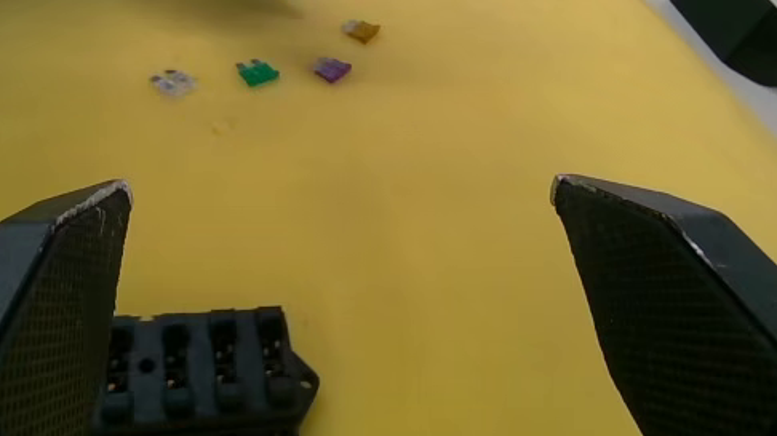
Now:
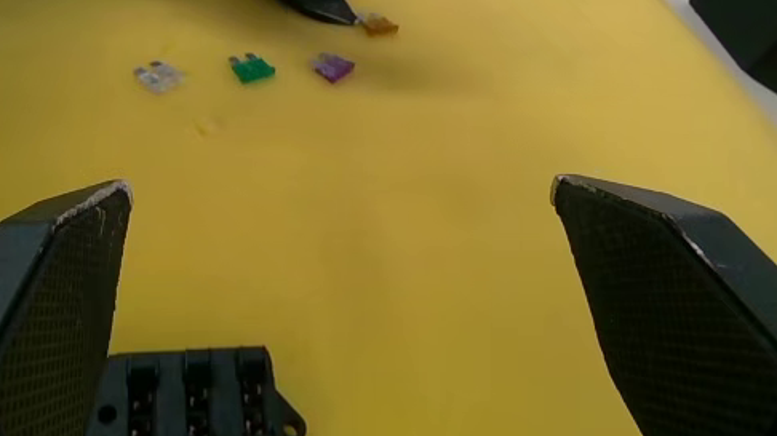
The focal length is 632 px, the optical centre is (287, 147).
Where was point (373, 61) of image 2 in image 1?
[368, 63]
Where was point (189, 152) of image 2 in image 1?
[204, 148]
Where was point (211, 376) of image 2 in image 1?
[235, 332]
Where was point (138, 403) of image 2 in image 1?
[172, 357]
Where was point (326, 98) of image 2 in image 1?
[328, 98]
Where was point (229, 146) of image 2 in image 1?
[240, 142]
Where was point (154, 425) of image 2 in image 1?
[186, 374]
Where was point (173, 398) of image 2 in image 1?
[202, 352]
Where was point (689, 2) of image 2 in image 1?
out of view
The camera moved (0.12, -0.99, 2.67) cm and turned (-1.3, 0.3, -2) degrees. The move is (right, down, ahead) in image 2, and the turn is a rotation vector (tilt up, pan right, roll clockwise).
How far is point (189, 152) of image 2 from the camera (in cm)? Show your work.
Match in image 1: (204, 148)
Lens distortion: small
Without the rotation = (204, 148) rotated by (1.3, -0.3, 2) degrees = (201, 131)
Shift in y = 131 - 152 = -21 px
Pixels from centre = 131 - 147 = -16 px
Depth = (focal length * move down - pixels from centre * move ahead) / shift = (632 * (-0.99) - (-16) * 2.67) / (-21) = (-625.68 - (-42.72)) / (-21) = -582.96 / (-21) = 27.8 cm
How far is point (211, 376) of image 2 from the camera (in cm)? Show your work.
Match in image 1: (235, 332)
Lens distortion: small
Without the rotation = (235, 332) rotated by (1.3, -0.3, 2) degrees = (226, 315)
Shift in y = 315 - 376 = -61 px
Pixels from centre = 315 - 147 = 168 px
Depth = (focal length * move down - pixels from centre * move ahead) / shift = (632 * (-0.99) - 168 * 2.67) / (-61) = (-625.68 - 448.56) / (-61) = -1074.24 / (-61) = 17.6 cm
